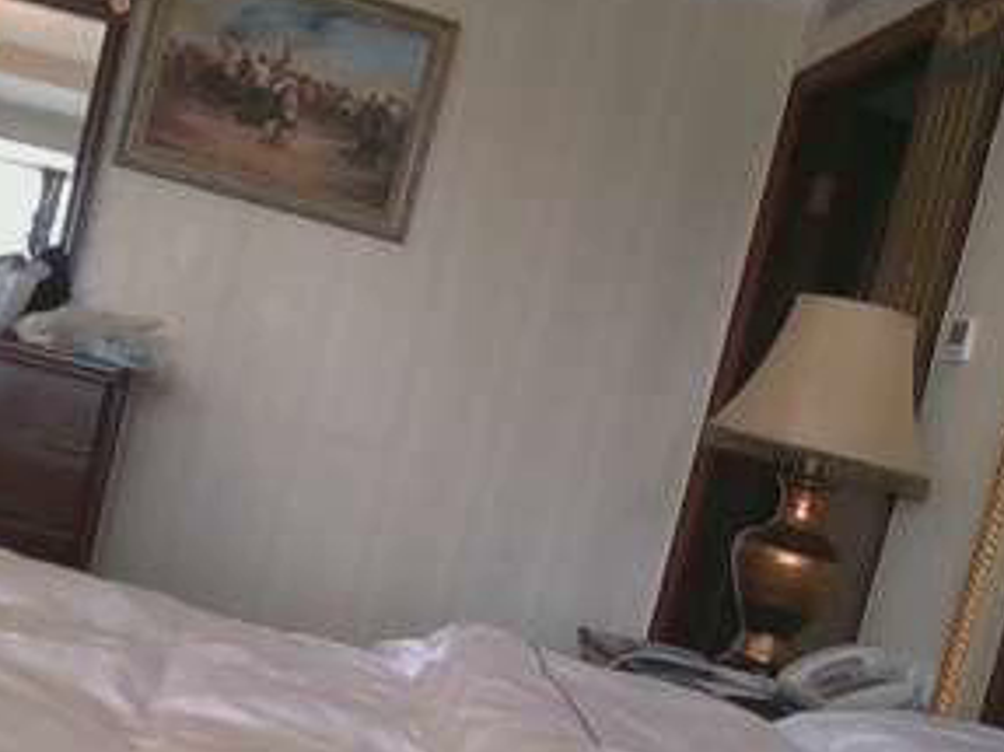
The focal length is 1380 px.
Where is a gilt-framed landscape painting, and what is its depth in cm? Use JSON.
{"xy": [288, 89], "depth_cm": 370.4}
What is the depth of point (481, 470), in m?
3.908
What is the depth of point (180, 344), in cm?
376.6
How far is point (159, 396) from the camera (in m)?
3.775
